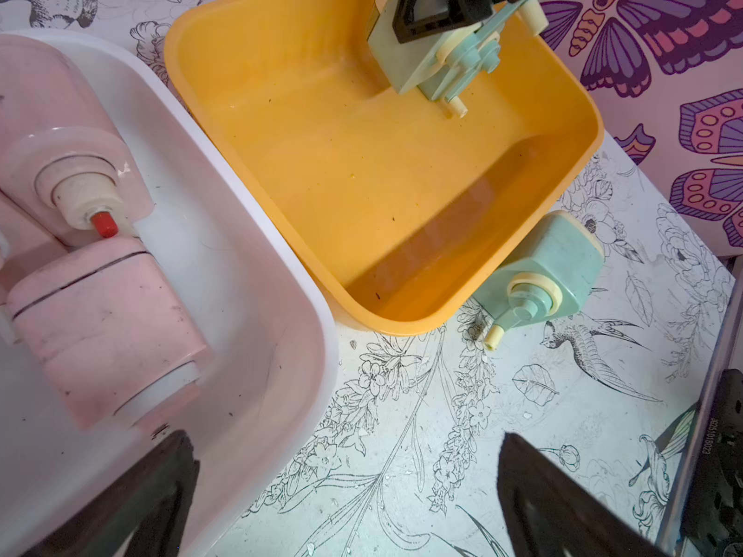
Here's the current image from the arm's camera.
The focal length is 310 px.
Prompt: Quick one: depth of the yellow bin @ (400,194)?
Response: about 11.5 in

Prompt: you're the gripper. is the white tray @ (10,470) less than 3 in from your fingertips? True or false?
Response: false

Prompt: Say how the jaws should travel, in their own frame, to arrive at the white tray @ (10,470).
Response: 6.8 in to the left / 2.8 in down / 1.5 in forward

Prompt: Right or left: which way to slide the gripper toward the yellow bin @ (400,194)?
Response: right

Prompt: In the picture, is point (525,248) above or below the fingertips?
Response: above

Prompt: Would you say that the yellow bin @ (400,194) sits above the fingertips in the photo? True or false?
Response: true

